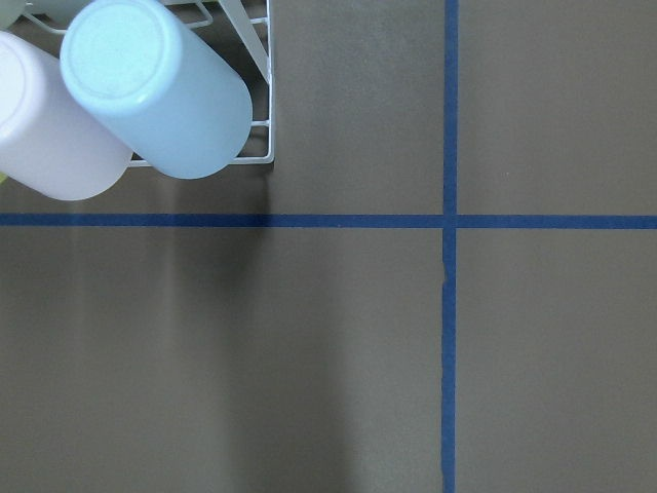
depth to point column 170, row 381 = 36.2 cm.
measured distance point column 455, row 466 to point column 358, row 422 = 7.6 cm.
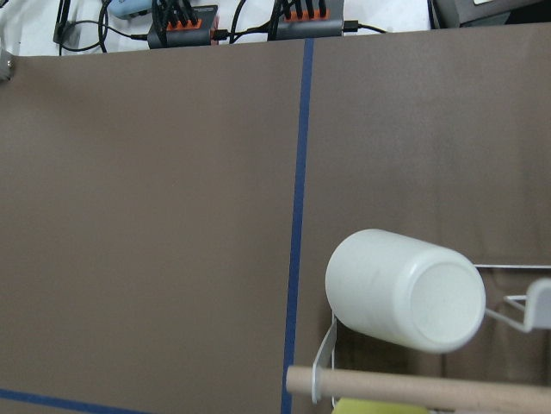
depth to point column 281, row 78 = 42.1 cm.
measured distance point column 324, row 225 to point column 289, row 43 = 19.8 cm.
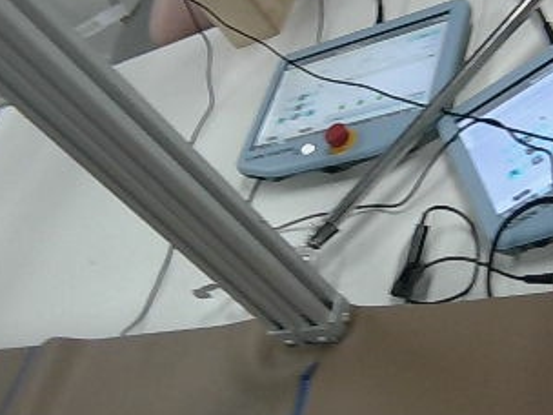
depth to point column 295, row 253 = 62.7 cm.
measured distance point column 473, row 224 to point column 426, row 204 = 8.1 cm.
